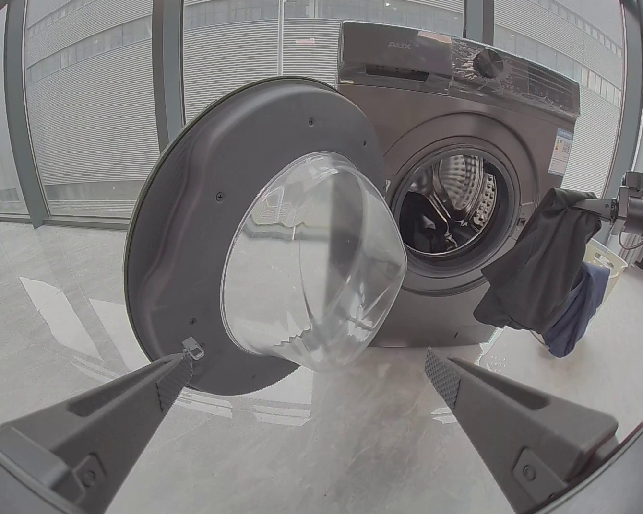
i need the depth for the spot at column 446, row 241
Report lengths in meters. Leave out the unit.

0.723

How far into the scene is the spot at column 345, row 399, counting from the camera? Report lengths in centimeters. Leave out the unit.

62.7

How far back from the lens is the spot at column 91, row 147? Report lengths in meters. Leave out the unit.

1.033

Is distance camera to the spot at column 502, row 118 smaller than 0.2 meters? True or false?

false

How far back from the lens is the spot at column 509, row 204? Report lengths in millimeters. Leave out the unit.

509

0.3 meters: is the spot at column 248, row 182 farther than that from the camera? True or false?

false

